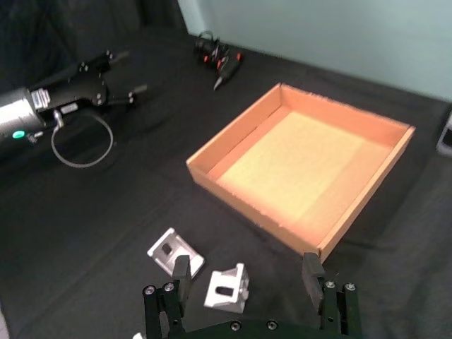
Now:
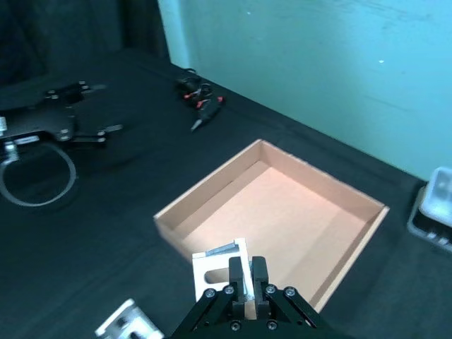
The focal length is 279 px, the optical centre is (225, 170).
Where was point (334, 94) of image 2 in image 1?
[357, 38]
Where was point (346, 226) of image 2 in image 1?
[371, 154]
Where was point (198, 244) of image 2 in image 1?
[231, 182]
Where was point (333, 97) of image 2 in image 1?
[357, 41]
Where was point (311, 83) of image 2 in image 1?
[332, 30]
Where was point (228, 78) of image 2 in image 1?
[247, 42]
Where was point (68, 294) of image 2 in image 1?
[122, 234]
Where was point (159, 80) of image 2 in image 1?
[178, 49]
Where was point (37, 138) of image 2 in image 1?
[76, 106]
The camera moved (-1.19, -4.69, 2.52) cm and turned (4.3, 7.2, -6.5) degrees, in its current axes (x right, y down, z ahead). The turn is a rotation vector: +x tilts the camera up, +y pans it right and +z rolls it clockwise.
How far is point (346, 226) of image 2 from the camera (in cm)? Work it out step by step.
In image 1: (371, 154)
Lens distortion: small
With the camera's turn undone = (371, 154) rotated by (-4.3, -7.2, 6.5) degrees = (329, 189)
Disparity in y = 189 - 226 = -37 px
Pixels from centre = 189 - 170 = 19 px
Depth = (focal length * move down - pixels from centre * move ahead) / disparity = (279 * (-4.69) - 19 * 2.52) / (-37) = (-1308.51 - 47.88) / (-37) = -1356.39 / (-37) = 36.7 cm
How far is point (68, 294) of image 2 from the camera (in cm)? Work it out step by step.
In image 1: (122, 234)
Lens distortion: small
With the camera's turn undone = (122, 234) rotated by (-4.3, -7.2, 6.5) degrees = (69, 246)
Disparity in y = 246 - 294 = -48 px
Pixels from centre = 246 - 170 = 76 px
Depth = (focal length * move down - pixels from centre * move ahead) / disparity = (279 * (-4.69) - 76 * 2.52) / (-48) = (-1308.51 - 191.52) / (-48) = -1500.03 / (-48) = 31.3 cm
